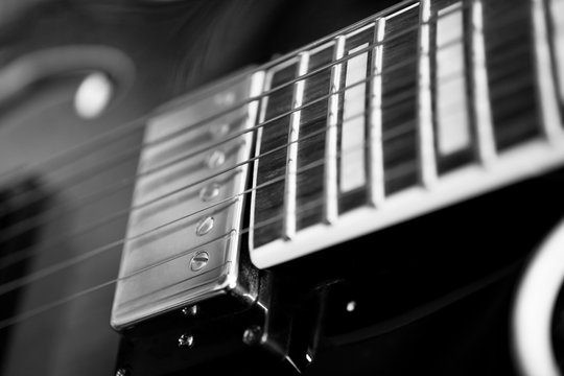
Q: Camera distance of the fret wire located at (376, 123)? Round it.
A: 28 cm.
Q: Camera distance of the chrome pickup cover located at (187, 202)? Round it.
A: 33 cm.
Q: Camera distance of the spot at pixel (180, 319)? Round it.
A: 31 cm.
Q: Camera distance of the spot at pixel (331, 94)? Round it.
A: 30 cm.
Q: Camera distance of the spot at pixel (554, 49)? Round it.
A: 26 cm.
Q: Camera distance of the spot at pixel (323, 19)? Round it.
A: 38 cm.
